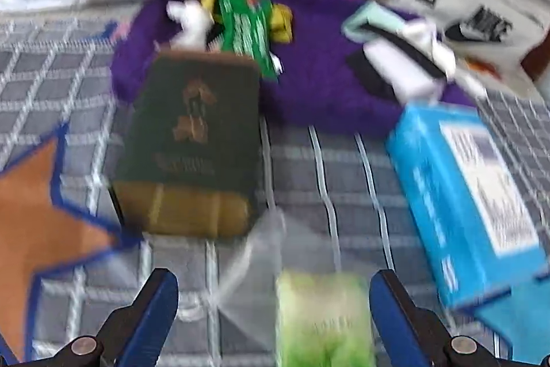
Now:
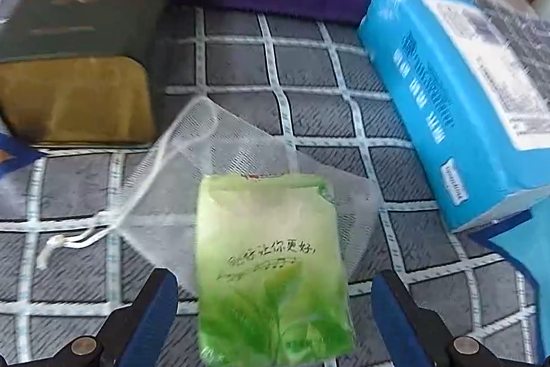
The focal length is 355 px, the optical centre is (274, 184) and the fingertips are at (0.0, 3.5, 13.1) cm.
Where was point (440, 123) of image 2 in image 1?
[443, 229]
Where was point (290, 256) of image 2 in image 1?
[339, 328]
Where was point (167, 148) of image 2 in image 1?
[252, 250]
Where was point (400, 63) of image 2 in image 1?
[418, 180]
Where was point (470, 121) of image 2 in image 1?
[464, 234]
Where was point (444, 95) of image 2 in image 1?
[448, 210]
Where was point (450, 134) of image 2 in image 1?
[450, 239]
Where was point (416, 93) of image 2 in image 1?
[428, 204]
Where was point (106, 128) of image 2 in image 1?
[199, 225]
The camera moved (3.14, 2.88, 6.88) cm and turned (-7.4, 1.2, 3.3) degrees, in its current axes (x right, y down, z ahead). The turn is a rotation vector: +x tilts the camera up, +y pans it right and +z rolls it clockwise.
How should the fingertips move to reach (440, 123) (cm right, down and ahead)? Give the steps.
Match in image 1: (443, 229)
Lens distortion: too large to triangulate
Depth by eye ≈ 17.2 cm
Right of the camera ≈ 8.8 cm
Down from the camera ≈ -3.3 cm
From the fingertips = (right, down, depth) - fingertips = (8.8, -3.3, 17.2) - (0.0, 3.5, 13.1) = (8.8, -6.8, 4.1) cm
Between the fingers? no
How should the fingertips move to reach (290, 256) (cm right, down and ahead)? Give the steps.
Match in image 1: (339, 328)
Lens distortion: too large to triangulate
Depth by eye ≈ 12.7 cm
Right of the camera = (x - centre x) * depth / focal length = (290 - 274) * 12.7 / 355 = 0.6 cm
Down from the camera = (y - centre y) * depth / focal length = (256 - 184) * 12.7 / 355 = 2.6 cm
From the fingertips = (right, down, depth) - fingertips = (0.6, 2.6, 12.7) - (0.0, 3.5, 13.1) = (0.6, -0.9, -0.4) cm
Between the fingers? yes
